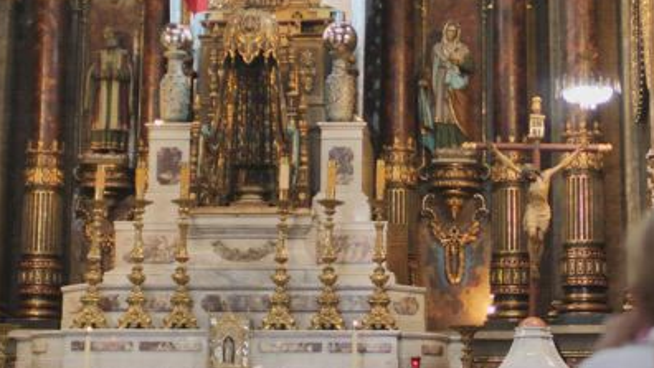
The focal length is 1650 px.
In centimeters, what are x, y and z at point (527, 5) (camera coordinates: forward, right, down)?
(2405, 294, -261)

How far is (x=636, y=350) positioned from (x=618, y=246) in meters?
19.6

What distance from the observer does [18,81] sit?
24.8 metres

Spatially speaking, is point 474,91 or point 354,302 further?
point 474,91

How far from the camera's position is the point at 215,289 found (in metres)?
20.2

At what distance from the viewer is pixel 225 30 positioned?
22.1 meters

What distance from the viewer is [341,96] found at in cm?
2161

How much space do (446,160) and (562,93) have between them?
1994mm

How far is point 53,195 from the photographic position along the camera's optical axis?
24027mm

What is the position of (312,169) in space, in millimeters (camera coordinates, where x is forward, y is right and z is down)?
(21972, -186, -198)

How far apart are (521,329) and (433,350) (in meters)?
5.01

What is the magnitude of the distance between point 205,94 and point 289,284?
11.3 ft

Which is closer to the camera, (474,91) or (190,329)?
(190,329)

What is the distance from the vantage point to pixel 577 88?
67.3ft

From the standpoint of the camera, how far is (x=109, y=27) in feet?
82.1

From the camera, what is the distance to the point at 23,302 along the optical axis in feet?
78.1

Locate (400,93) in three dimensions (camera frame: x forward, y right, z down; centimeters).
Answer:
(2378, 106, -131)

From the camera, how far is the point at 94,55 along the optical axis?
2494 centimetres

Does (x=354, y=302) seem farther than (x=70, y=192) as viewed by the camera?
No

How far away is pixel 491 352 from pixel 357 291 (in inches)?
127

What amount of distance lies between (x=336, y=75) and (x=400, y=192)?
101 inches
